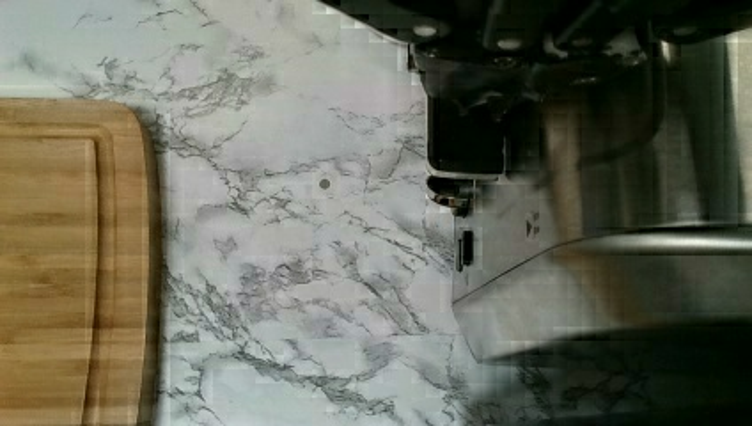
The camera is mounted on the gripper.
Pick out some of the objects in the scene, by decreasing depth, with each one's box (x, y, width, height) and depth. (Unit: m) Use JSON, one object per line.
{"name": "wooden cutting board", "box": [0, 99, 161, 327], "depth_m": 0.277}
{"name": "silver metal appliance", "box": [454, 37, 298, 325], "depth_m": 0.137}

